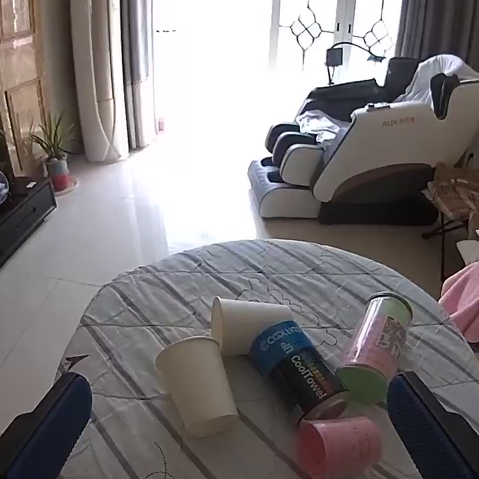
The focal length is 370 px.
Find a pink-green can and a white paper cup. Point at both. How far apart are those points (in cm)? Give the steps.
Pink-green can: pixel (378, 344), depth ≈ 37.6 cm
White paper cup: pixel (190, 365), depth ≈ 34.9 cm
Offset across the image ≈ 20.2 cm
Depth offset = 37.6 - 34.9 = 2.7 cm
Distance = sqrt(offset across the image^2 + depth offset^2) = sqrt(20.2^2 + 2.7^2) = 20.4 cm
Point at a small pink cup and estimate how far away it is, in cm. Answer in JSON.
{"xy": [335, 450], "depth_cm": 28.4}
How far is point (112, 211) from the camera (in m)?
2.043
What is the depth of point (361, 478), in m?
0.313
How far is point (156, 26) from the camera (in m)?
2.533
